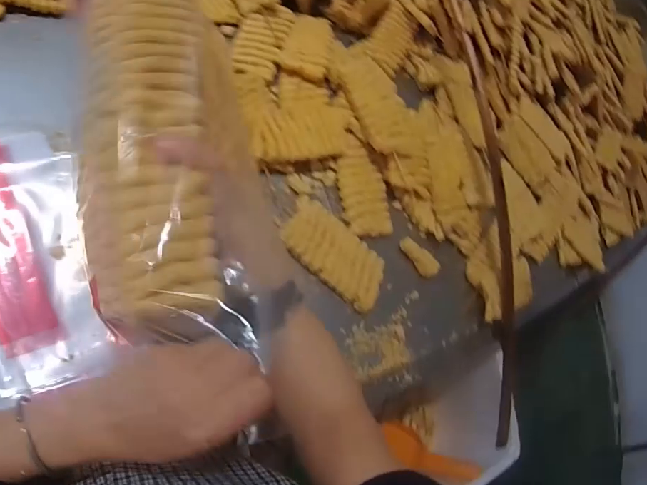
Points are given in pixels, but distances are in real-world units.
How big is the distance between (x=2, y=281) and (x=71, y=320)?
9.0cm

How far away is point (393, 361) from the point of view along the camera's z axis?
58.3 cm

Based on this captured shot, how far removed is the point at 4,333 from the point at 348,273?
42.1 cm

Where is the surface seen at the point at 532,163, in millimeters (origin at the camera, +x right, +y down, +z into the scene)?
(459, -146, 860)

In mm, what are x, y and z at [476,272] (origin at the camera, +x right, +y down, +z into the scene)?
(255, 55, 699)

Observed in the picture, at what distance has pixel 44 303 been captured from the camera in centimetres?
40.2

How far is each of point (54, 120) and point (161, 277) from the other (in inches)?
12.57

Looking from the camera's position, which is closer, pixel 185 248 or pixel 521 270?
pixel 185 248

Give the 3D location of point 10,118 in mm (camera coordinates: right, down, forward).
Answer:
(-388, -149, 433)

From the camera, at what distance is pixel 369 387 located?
53.7 cm

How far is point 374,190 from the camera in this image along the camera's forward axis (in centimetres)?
65.1

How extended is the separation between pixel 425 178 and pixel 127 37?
513 mm

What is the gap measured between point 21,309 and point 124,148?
24.6 centimetres

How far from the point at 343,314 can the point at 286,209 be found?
0.522 ft

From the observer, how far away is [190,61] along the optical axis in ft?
1.137

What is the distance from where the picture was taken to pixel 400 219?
68.7 cm

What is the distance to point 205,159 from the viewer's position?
1.102 ft

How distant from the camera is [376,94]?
0.661 metres

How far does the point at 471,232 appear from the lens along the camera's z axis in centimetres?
72.7
